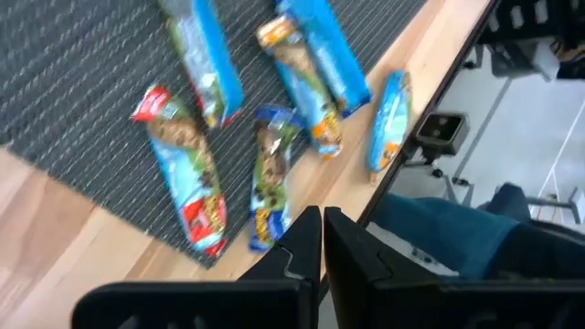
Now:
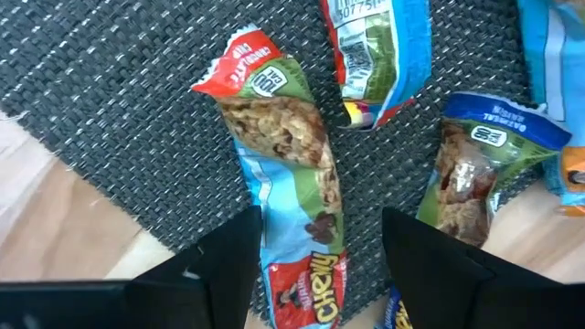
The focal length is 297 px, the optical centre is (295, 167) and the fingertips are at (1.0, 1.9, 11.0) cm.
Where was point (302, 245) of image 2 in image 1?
[197, 191]
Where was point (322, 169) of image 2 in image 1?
[201, 149]
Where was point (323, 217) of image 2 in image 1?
[206, 174]
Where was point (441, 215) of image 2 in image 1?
[264, 165]
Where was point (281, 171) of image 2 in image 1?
[180, 153]
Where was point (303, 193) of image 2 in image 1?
[194, 162]
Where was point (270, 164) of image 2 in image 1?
[173, 151]
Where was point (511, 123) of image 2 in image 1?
[284, 118]
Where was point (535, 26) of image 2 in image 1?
[285, 75]
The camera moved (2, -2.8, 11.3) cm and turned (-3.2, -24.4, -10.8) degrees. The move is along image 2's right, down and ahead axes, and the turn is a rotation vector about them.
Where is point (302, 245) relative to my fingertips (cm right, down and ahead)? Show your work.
In image 1: (197, 191)
Lens distortion: small
Without the rotation = (197, 191) rotated by (3.2, 24.4, 10.8) degrees = (325, 167)
Shift in y = 167 - 245 = -78 px
Pixels from centre = 167 - 167 = 0 px
Depth = (focal length * move down - pixels from centre * move ahead) / shift = (297 * (-2.8) - 0 * 11.3) / (-78) = (-831.6 - 0) / (-78) = -831.6 / (-78) = 10.7 cm
Right of the camera = (x - centre x) * depth / focal length = (302 - 295) * 10.7 / 297 = 0.3 cm
Down from the camera = (y - centre y) * depth / focal length = (245 - 167) * 10.7 / 297 = 2.8 cm
Offset = (right, down, depth) - fingertips = (0.3, 2.8, 10.7) - (1.0, 1.9, 11.0) = (-0.7, 0.9, -0.3) cm
Would closing now pinch that exact spot? yes
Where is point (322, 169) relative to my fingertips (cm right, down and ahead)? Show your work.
In image 1: (201, 149)
Lens distortion: small
Without the rotation = (201, 149) rotated by (3.2, 24.4, 10.8) degrees = (336, 128)
Shift in y = 128 - 169 = -41 px
Pixels from centre = 128 - 167 = -39 px
Depth = (focal length * move down - pixels from centre * move ahead) / shift = (297 * (-2.8) - (-39) * 11.3) / (-41) = (-831.6 - (-440.7)) / (-41) = -390.9 / (-41) = 9.5 cm
Right of the camera = (x - centre x) * depth / focal length = (322 - 295) * 9.5 / 297 = 0.9 cm
Down from the camera = (y - centre y) * depth / focal length = (169 - 167) * 9.5 / 297 = 0.1 cm
Offset = (right, down, depth) - fingertips = (0.9, 0.1, 9.5) - (1.0, 1.9, 11.0) = (-0.1, -1.8, -1.5) cm
Would closing now pinch that exact spot? no
